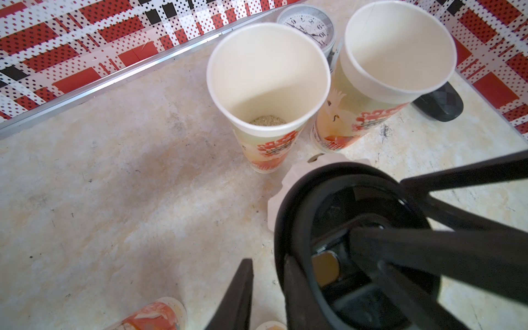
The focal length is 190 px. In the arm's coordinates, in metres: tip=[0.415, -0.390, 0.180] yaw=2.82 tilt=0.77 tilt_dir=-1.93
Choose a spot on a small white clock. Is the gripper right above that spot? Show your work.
Small white clock: at (307, 25)
Going straight down, the gripper lands at: (263, 240)
Gap right in the image ≈ 0.075 m
Gap up in the image ≈ 0.324 m
Image right, in the arm's axes = (cos(yaw), sin(yaw)) = (cos(2.82), sin(2.82)) = (-0.949, 0.316)
Image up, in the arm's axes = (-sin(yaw), cos(yaw)) = (-0.316, -0.949)
Move = gap right × image right + gap up × image up = 0.075 × (-0.949, 0.316) + 0.324 × (-0.316, -0.949) = (-0.174, -0.284) m
Goal = tip + move = (0.415, -0.390) + (-0.174, -0.284) = (0.241, -0.674) m
Length of the move = √((-0.174)² + (-0.284)²) = 0.333 m
Lined up (within 0.02 m)? 0.333 ≥ 0.02, so no
